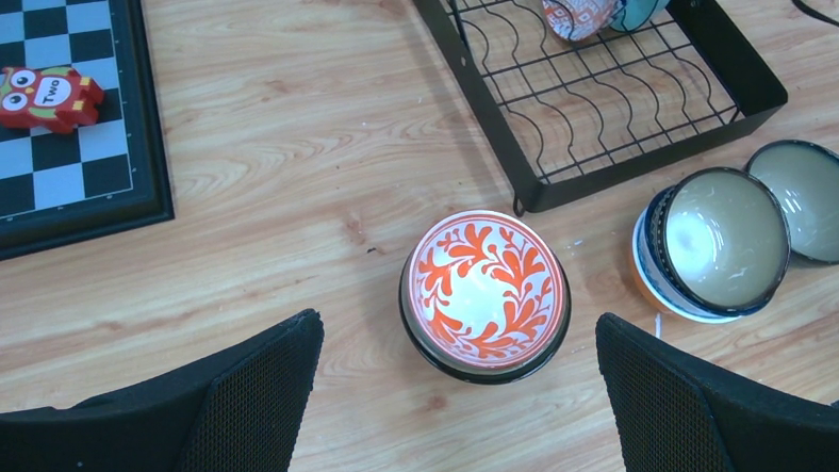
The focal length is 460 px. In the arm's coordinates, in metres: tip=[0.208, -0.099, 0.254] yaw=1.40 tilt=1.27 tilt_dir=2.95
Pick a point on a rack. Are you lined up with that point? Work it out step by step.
Rack: pixel (596, 109)
Where the gripper would land, going straight down: (433, 399)
Error right in the picture ≈ 0.155 m
Error up in the picture ≈ 0.290 m
Picture right, in the arm's axes = (cos(yaw), sin(yaw)) = (cos(1.40), sin(1.40)) = (0.170, 0.985)
Picture up, in the arm's axes = (-sin(yaw), cos(yaw)) = (-0.985, 0.170)
Move = error right × picture right + error up × picture up = 0.155 × (0.170, 0.985) + 0.290 × (-0.985, 0.170) = (-0.259, 0.202) m
Goal = tip + move = (0.208, -0.099) + (-0.259, 0.202) = (-0.051, 0.103) m
Distance to move = √((-0.259)² + 0.202²) = 0.328 m
Lined up (within 0.02 m)? 0.328 ≥ 0.02, so no
